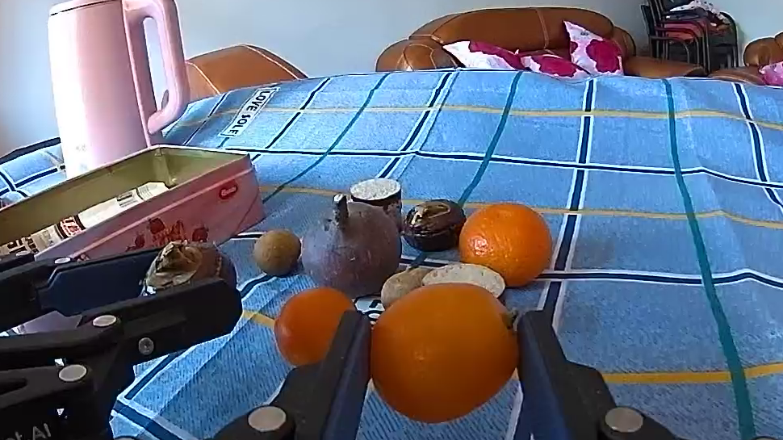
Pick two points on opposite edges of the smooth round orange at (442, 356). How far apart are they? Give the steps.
True span ≈ 3.2 cm
Edges: (419, 287), (463, 415)
Apparent span = √((463 − 419)² + (415 − 287)²) = 135 px
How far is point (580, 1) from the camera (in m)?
3.55
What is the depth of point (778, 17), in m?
3.15
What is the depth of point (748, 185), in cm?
33.0
